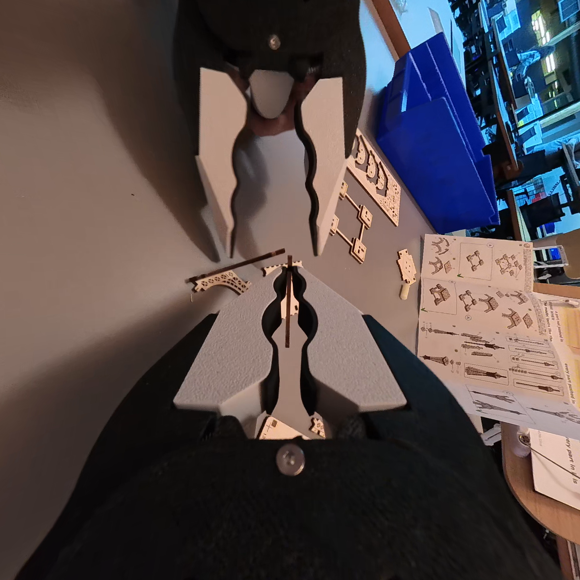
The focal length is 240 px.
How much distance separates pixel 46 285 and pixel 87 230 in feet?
0.11

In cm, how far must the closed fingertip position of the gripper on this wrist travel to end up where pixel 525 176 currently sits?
443.9

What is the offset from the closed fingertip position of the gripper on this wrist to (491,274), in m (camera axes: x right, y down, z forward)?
(0.337, -0.011, 0.254)

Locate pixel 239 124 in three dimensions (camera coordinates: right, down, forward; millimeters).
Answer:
(-29, -93, 137)

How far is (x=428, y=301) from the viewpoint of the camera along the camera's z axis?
40.0 cm

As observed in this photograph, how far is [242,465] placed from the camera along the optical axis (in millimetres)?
49

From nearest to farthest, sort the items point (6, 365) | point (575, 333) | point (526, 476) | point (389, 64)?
point (6, 365) < point (526, 476) < point (575, 333) < point (389, 64)

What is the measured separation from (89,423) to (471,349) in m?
0.42

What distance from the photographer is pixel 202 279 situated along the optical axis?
0.17 meters

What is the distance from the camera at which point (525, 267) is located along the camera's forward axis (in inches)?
15.72

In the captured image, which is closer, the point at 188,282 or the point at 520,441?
the point at 188,282

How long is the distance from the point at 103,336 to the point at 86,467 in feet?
0.32

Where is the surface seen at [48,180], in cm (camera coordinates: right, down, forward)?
(-12.4, -5.7, 12.5)

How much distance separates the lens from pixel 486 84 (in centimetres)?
295.0

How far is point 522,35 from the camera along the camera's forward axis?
4170mm

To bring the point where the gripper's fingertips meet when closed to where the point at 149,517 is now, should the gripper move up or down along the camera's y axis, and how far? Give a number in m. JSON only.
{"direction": "down", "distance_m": 0.054}

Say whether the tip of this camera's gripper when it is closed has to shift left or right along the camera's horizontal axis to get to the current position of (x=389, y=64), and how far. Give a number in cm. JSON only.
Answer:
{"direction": "right", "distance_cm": 20.9}

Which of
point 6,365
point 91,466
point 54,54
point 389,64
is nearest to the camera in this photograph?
point 91,466

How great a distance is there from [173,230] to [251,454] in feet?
0.50

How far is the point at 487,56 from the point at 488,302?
14.791ft

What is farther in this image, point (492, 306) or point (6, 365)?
point (492, 306)

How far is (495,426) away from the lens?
34.5 centimetres

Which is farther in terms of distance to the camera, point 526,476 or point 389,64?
point 389,64

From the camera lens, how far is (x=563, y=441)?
279 mm

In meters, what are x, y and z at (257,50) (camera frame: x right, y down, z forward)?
(-0.017, -0.120, 0.123)

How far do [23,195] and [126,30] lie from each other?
0.14m

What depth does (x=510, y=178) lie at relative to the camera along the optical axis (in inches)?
113.87
